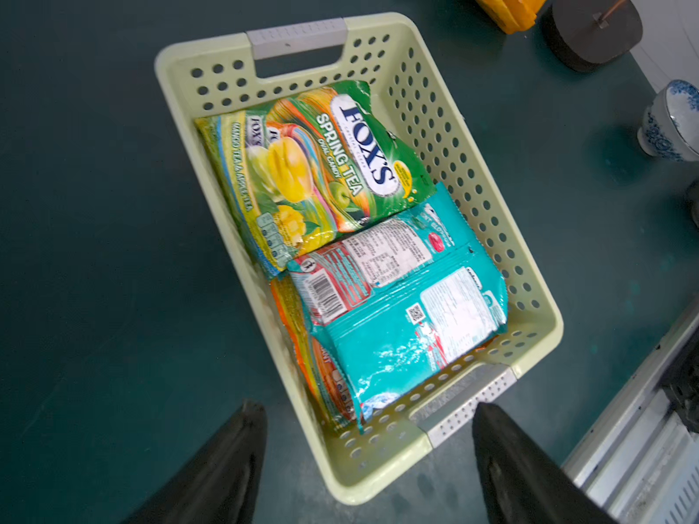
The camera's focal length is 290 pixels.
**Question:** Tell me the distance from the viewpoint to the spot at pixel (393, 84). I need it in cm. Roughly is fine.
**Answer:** 29

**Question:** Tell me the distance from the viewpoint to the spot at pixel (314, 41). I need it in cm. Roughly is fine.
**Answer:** 23

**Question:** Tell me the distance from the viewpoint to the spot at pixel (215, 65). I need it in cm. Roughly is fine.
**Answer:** 21

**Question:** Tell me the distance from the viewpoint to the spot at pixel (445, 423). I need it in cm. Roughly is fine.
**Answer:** 19

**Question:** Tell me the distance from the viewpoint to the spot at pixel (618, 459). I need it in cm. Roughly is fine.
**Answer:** 30

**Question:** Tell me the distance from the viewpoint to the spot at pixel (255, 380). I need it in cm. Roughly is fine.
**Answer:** 25

